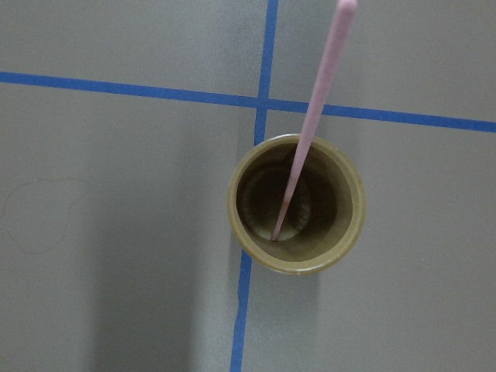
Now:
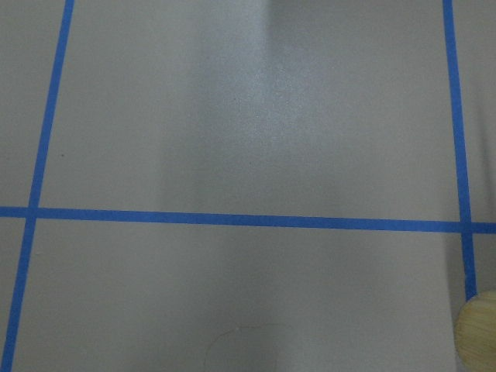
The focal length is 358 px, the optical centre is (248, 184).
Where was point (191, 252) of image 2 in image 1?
out of view
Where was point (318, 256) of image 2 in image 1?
[119, 119]
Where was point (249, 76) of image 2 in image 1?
out of view
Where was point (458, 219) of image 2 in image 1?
[255, 95]
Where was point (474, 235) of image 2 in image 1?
[269, 111]
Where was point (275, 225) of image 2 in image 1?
[82, 88]
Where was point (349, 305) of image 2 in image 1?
[143, 166]
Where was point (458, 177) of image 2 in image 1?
[263, 55]
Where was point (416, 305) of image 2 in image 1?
[205, 169]
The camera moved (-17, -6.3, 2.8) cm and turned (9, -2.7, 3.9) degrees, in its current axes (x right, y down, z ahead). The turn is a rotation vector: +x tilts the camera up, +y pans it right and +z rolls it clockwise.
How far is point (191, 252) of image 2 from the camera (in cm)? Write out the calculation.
Same point in image 1: out of view, so can't triangulate
Depth ≈ 32.5 cm
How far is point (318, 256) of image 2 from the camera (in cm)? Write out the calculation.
Same point in image 1: (119, 119)
Lens distortion: small
With the camera's turn undone = (119, 119) rotated by (-9, 2.7, -3.9) degrees = (137, 185)
Shift in x = 137 - 318 = -181 px
Pixels from centre = 137 - 248 = -111 px
Depth = (focal length · move right - pixels from centre · move ahead) / shift = (358 · (-17) - (-111) · 2.8) / (-181) = (-6086 - (-310.8)) / (-181) = -5775.2 / (-181) = 31.9 cm
